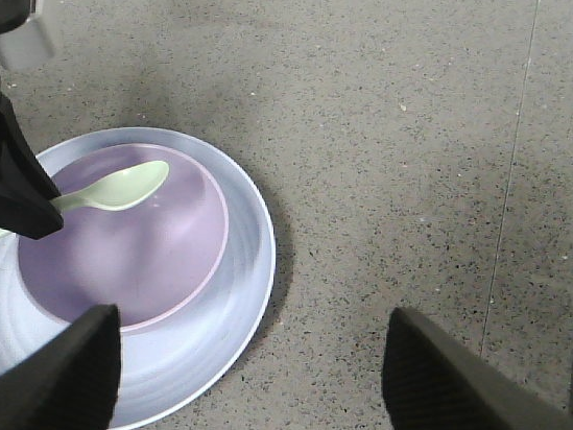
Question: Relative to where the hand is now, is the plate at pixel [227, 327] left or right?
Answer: Left!

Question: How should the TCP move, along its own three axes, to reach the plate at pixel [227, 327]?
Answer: Left: 17 millimetres, down: 118 millimetres, forward: 187 millimetres.

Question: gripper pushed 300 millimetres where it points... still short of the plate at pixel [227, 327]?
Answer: No.

